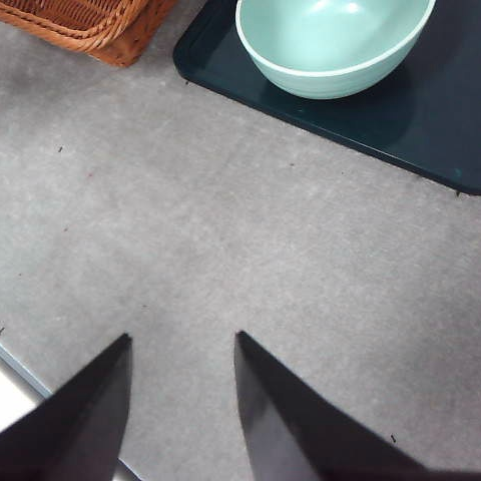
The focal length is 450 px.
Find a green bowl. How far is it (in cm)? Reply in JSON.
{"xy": [329, 45], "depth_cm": 33.9}
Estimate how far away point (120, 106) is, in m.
0.386
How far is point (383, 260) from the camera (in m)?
0.278
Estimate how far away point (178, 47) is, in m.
0.384
